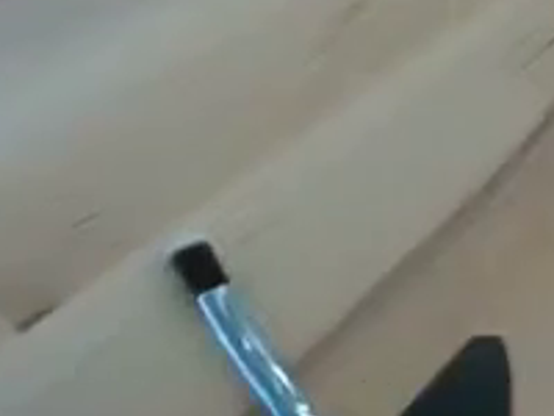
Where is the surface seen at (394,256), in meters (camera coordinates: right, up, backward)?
(0.025, -0.010, -0.186)

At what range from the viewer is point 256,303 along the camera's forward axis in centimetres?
18.0

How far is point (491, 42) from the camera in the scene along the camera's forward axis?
212 millimetres

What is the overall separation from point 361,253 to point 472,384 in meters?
0.10

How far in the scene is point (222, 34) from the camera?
0.21 meters

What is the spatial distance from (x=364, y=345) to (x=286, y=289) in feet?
0.06

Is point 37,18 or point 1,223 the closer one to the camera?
point 1,223

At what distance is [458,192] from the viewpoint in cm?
19.3

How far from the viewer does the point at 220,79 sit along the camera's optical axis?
0.664ft

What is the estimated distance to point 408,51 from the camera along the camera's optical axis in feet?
0.69

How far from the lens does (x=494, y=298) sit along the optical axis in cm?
18.3

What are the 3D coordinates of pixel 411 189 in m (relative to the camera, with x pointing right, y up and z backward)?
(0.029, 0.004, -0.193)

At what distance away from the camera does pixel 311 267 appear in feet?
0.60

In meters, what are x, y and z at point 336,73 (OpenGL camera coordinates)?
(0.014, 0.030, -0.205)

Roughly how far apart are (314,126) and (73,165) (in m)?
0.05

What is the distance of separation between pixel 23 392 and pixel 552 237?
108 millimetres

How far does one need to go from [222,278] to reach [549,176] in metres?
0.08

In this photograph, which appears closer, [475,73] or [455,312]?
[455,312]

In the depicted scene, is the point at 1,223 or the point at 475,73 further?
the point at 475,73

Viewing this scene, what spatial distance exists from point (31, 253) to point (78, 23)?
0.176 ft

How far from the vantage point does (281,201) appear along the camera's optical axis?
19.0cm
